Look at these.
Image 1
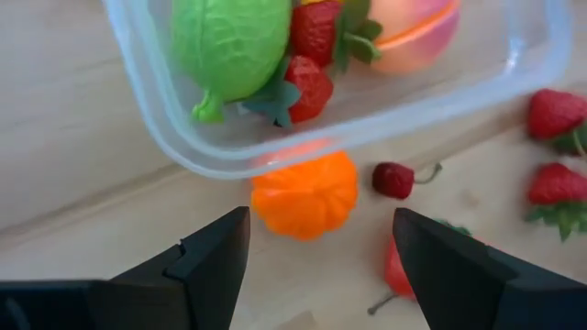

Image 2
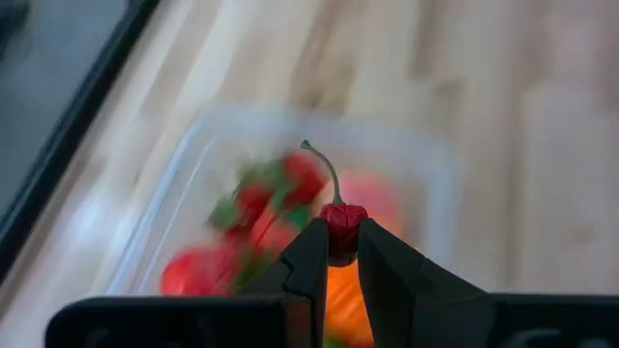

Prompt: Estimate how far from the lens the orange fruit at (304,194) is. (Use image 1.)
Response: 12.8 cm

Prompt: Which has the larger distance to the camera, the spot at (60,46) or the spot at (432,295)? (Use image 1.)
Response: The spot at (60,46)

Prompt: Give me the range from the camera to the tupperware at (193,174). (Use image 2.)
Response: 28.7 cm

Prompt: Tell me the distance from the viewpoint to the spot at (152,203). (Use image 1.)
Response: 15.0 cm

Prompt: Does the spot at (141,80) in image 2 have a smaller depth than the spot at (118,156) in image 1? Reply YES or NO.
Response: NO

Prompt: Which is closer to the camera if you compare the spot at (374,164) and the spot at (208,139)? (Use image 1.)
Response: The spot at (208,139)

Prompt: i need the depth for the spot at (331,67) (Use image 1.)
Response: 14.6 cm

